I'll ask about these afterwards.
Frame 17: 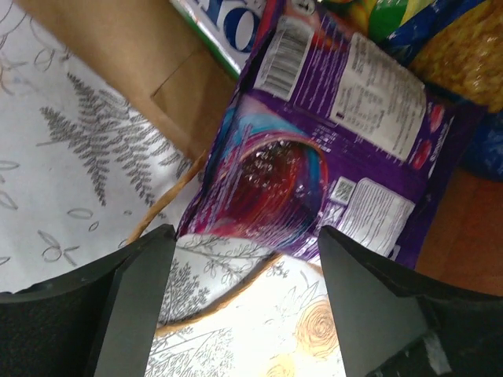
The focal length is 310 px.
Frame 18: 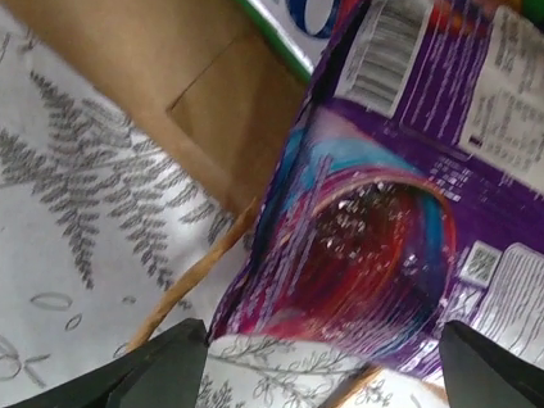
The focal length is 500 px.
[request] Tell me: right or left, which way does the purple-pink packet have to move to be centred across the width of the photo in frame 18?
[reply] left
